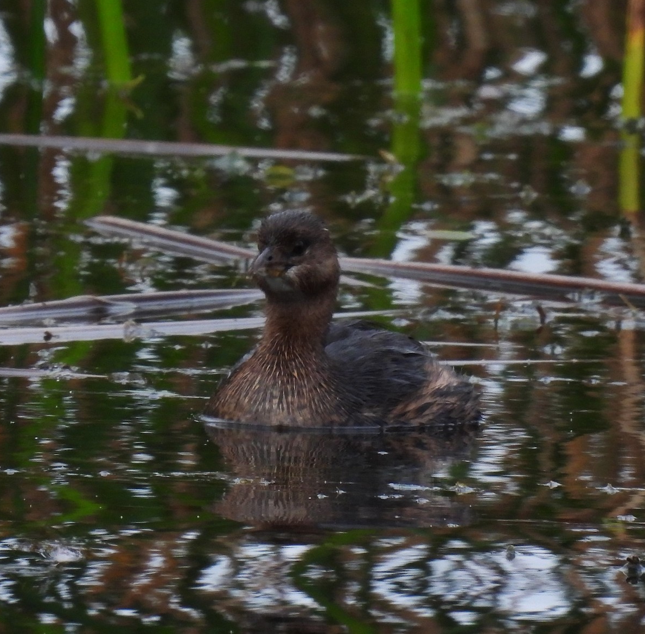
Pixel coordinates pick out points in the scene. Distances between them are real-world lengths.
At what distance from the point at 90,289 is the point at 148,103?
6.08m

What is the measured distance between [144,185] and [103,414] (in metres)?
5.30

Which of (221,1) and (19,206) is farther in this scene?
(221,1)

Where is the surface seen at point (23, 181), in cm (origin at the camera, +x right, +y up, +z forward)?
(-208, 95, 1185)

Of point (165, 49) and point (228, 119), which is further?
point (165, 49)

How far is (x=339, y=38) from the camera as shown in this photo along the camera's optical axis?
17.6m

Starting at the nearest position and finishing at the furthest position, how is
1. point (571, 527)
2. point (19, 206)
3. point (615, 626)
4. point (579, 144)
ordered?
point (615, 626) < point (571, 527) < point (19, 206) < point (579, 144)

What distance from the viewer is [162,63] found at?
16.7m

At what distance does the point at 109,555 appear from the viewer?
5011 mm

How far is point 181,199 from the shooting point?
37.7 feet

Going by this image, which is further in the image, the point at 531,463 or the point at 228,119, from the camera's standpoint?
the point at 228,119

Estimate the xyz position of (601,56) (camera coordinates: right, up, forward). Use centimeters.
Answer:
(284, 265, 1730)

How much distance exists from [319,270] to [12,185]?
506 centimetres

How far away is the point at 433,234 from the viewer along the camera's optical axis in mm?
10524

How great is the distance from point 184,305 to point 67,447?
7.48 feet

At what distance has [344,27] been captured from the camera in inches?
704

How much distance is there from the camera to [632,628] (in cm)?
455

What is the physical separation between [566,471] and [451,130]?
27.8 ft

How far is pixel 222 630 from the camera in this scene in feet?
14.6

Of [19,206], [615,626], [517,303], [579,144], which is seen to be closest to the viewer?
[615,626]

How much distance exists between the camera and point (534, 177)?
41.1 ft

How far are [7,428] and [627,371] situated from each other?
9.30 feet

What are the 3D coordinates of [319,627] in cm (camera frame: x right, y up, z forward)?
(-1, -82, 450)
